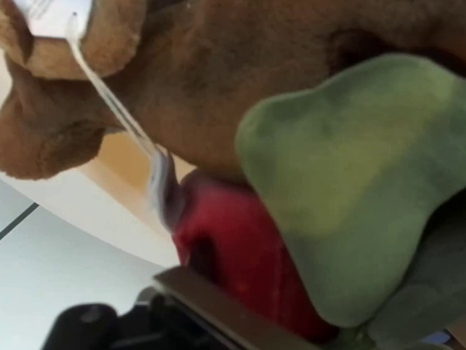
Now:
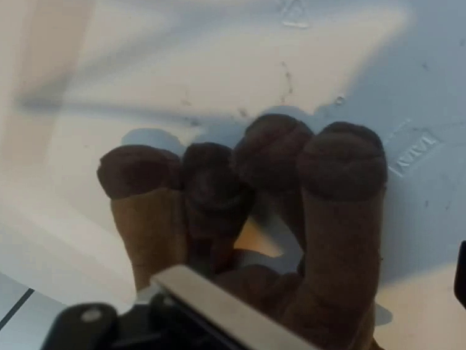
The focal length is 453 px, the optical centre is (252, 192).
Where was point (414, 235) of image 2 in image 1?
hidden
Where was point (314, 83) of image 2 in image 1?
out of view
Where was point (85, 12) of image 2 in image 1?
out of view
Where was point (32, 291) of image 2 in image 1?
[33, 209]
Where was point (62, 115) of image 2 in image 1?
out of view
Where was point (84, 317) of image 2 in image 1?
on the gripper
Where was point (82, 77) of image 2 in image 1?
out of view
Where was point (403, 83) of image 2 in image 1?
out of view
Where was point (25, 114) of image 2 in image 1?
out of view
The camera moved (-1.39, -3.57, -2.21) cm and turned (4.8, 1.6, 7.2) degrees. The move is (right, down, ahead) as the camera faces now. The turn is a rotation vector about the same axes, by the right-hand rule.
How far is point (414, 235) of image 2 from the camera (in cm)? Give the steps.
Match in image 1: hidden, so can't triangulate
Depth by eye ≈ 18.8 cm
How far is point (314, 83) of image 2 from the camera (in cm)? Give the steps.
Match in image 1: out of view, so can't triangulate
Depth by eye ≈ 16.0 cm
